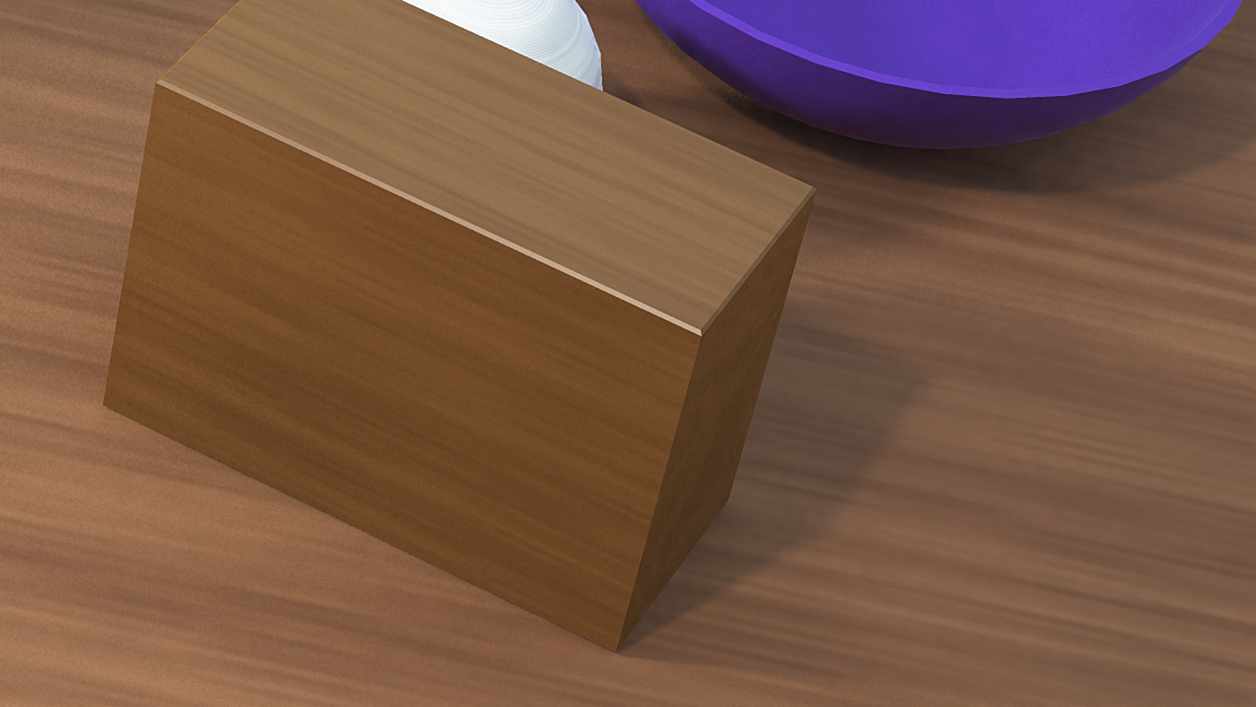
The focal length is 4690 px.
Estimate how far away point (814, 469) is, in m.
0.973
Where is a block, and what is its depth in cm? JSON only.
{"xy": [452, 299], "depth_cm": 88.8}
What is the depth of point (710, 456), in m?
0.922
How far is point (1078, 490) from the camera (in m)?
0.984
